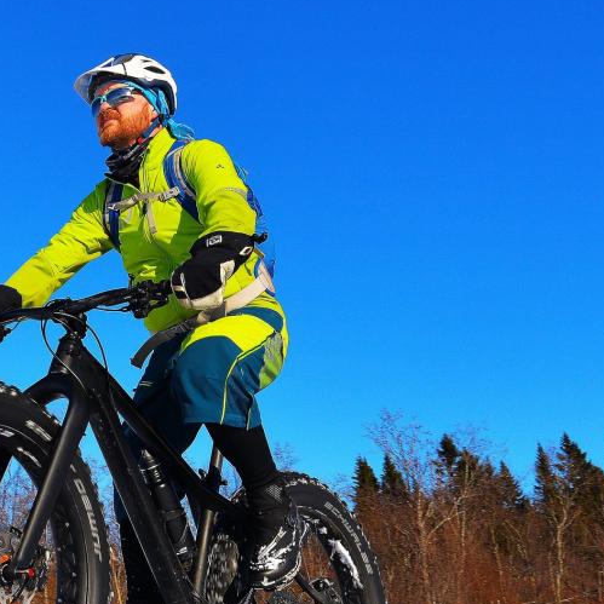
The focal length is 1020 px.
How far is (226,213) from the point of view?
3.41 metres

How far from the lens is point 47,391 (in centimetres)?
309

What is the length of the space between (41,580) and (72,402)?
51 cm

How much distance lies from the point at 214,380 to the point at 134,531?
0.56 metres

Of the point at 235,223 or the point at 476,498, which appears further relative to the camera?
the point at 476,498

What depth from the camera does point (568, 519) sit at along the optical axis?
3627 cm

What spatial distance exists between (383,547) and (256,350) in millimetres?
27745

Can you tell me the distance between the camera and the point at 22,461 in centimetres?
290

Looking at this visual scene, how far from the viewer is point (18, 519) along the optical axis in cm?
286

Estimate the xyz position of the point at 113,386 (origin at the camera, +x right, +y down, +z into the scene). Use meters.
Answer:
(-0.61, 0.27, 3.28)

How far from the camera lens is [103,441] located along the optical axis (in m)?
3.20

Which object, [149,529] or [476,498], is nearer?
[149,529]

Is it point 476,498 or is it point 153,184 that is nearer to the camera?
point 153,184

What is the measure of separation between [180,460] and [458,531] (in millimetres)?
27193

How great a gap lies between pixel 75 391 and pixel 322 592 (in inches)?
63.0

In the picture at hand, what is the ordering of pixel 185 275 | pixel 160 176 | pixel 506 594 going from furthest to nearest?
pixel 506 594
pixel 160 176
pixel 185 275

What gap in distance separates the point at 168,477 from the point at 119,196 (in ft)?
3.49

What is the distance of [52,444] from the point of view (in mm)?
2927

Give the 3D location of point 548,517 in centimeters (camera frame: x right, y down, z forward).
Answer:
(997, 869, 4246)

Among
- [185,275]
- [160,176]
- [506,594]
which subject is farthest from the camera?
[506,594]

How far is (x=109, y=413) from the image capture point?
3.22 m

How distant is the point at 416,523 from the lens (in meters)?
27.0

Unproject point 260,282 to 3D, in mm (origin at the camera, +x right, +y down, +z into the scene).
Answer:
(-147, -69, 3606)
